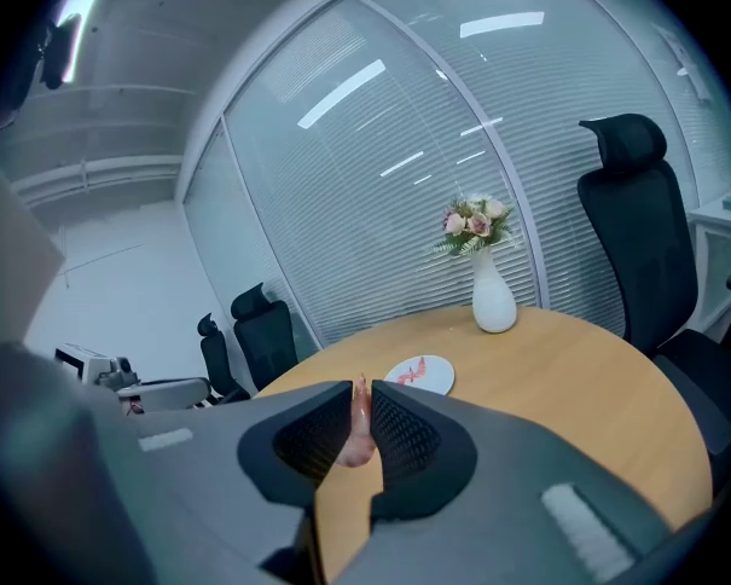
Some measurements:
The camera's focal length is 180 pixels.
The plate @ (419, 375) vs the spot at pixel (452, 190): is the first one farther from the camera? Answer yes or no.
No
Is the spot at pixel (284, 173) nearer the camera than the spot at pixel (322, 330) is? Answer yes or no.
Yes
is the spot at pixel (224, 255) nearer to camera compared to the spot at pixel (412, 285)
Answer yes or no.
No
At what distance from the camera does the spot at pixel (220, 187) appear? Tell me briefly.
Around 94.8 centimeters.
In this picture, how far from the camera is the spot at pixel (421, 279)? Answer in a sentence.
I'd estimate 67.3 centimeters.
